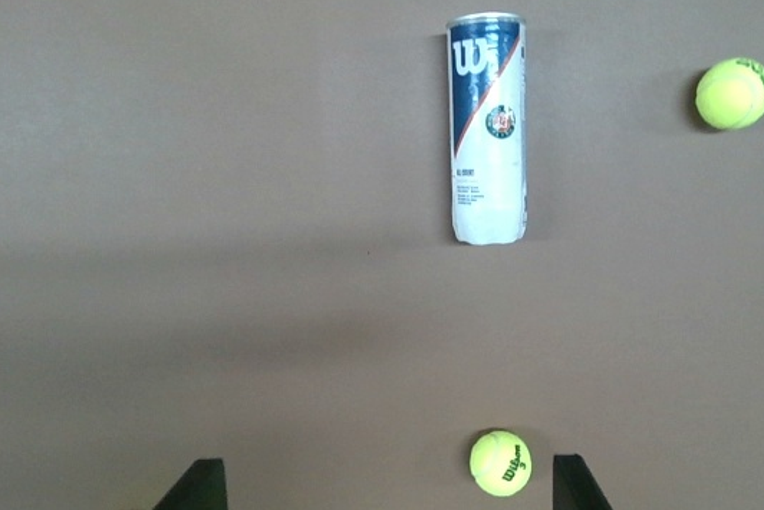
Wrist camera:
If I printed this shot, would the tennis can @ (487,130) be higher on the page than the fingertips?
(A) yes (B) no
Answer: A
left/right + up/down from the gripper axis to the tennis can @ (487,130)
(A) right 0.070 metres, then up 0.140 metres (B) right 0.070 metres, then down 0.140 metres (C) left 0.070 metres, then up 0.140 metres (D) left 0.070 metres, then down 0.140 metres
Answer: A
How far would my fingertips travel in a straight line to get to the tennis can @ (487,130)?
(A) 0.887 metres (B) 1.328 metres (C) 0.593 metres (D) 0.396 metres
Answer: D
